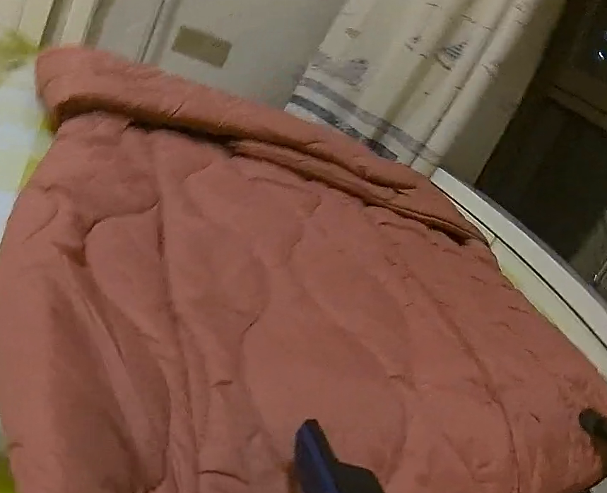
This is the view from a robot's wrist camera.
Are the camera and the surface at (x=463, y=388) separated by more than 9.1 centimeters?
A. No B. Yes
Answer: B
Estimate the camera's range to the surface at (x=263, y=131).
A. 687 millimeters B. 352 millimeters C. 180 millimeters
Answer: B
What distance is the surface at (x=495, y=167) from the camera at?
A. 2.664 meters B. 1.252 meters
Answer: B
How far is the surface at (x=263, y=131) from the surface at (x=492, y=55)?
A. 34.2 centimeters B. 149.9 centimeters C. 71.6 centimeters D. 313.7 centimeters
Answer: C
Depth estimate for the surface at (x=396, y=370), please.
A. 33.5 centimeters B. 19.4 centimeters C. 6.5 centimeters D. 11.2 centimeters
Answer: B
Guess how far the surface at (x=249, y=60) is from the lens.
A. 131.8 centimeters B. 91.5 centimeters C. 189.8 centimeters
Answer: A
